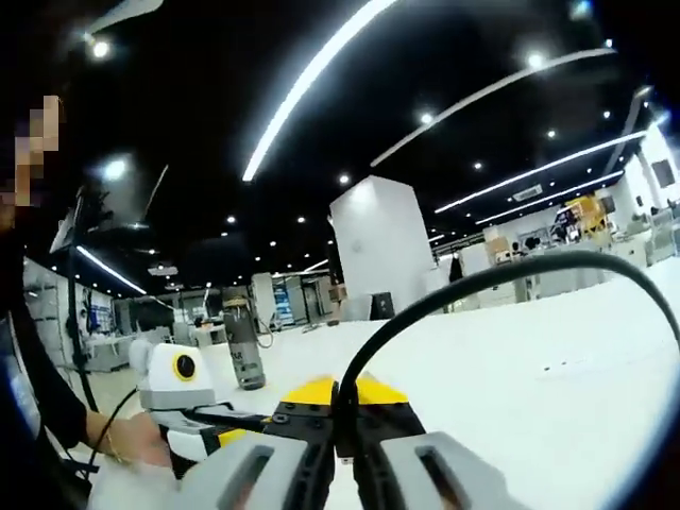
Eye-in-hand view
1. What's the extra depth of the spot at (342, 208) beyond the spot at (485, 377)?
around 10.0 feet
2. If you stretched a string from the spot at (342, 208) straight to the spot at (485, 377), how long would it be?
around 10.7 feet
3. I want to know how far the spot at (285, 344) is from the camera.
around 3.3 feet
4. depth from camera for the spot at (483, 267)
around 6.4 feet
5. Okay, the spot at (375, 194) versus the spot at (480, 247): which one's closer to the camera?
the spot at (480, 247)
